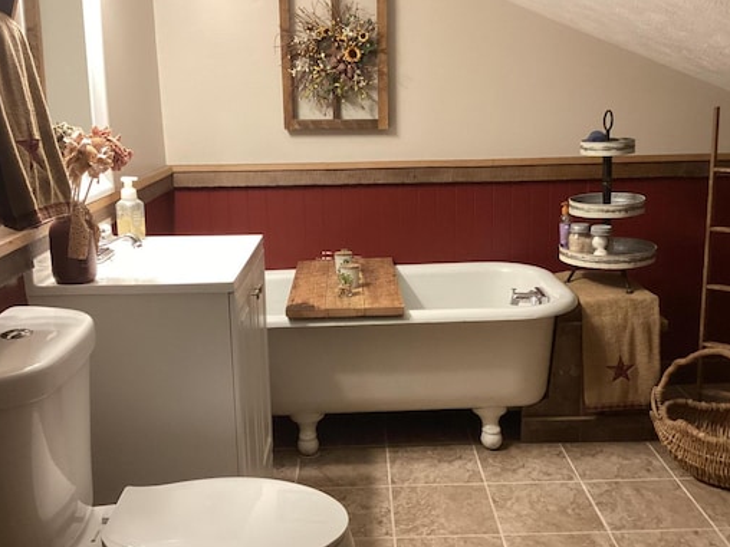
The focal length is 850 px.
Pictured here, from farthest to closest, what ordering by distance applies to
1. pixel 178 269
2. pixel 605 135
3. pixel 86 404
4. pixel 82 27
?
pixel 605 135
pixel 82 27
pixel 178 269
pixel 86 404

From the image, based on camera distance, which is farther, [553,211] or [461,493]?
[553,211]

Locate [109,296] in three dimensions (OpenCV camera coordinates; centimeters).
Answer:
(-61, 6, 205)

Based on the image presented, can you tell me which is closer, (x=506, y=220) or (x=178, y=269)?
(x=178, y=269)

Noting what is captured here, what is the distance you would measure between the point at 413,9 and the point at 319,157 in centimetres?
73

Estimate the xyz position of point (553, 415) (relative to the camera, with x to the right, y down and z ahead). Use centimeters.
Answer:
(72, 54, 321)

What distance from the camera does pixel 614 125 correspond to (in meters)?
3.67

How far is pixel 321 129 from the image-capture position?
3.64m

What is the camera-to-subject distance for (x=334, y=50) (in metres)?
3.52

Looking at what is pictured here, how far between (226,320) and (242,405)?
0.78ft

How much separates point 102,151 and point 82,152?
0.26 feet

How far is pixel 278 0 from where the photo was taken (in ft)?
11.6

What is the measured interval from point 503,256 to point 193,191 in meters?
1.39

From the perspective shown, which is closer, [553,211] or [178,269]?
[178,269]

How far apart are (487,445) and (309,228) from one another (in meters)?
1.23

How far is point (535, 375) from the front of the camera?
3.12m

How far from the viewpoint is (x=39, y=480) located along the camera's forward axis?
5.10ft

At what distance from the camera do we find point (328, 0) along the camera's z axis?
3519mm

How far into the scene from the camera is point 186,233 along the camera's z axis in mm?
3713

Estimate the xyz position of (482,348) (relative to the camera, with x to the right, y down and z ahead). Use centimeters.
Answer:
(43, 27, 308)

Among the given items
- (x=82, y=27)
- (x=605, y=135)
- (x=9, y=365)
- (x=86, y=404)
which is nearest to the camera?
(x=9, y=365)

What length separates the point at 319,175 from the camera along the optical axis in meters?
3.67

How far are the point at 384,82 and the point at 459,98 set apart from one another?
33cm
